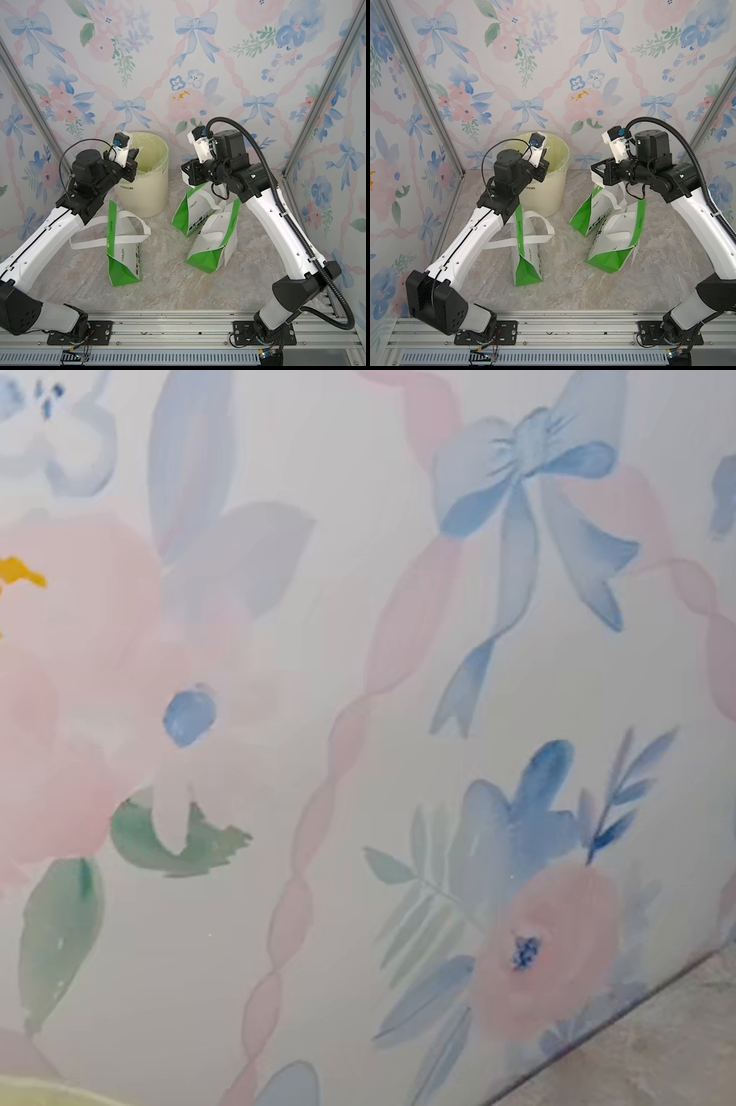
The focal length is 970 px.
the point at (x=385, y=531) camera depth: 55.2 cm.
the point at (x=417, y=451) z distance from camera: 55.4 cm.
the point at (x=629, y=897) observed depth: 77.2 cm.
